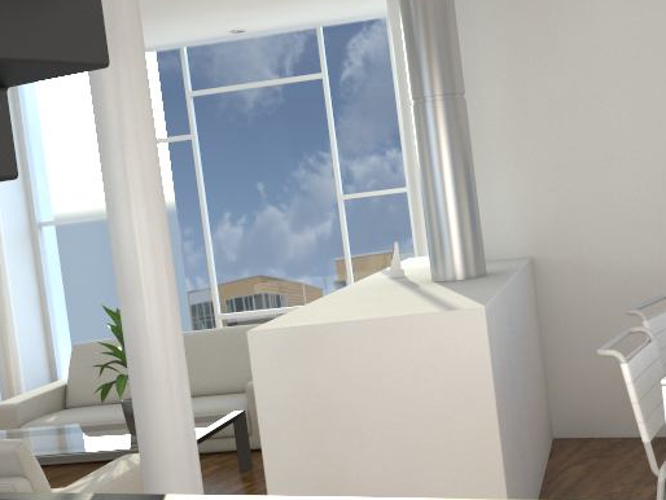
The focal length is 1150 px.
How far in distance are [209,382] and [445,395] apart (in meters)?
3.12

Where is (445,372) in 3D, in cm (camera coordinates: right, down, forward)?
(34, 37, 345)

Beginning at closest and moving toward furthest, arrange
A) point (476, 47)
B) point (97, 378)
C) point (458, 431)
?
point (458, 431), point (476, 47), point (97, 378)

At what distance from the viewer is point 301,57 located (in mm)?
8066

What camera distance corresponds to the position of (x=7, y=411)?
6.21m

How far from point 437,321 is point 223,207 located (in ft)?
16.4

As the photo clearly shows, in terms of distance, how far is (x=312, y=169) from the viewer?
8.11 m

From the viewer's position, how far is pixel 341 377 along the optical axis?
3533 mm

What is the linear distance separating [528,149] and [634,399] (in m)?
2.50

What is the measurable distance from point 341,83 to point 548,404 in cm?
351

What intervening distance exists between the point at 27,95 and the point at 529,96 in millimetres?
4682

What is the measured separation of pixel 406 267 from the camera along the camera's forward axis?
555 cm

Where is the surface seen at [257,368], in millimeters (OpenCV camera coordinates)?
(-233, 368, 3599)

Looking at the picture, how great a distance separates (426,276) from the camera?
483 centimetres

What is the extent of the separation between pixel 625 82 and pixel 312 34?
3532mm

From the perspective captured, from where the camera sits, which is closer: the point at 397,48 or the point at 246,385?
the point at 246,385

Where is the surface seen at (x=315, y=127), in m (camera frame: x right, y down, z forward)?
(-0.12, -0.86, 8.08)

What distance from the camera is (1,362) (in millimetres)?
7628

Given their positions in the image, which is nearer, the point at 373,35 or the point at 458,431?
the point at 458,431

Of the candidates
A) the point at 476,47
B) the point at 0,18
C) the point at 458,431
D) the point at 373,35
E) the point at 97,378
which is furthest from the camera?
the point at 373,35

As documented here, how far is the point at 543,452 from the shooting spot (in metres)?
4.70

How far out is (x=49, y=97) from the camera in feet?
28.1

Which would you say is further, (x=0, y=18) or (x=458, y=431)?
(x=458, y=431)
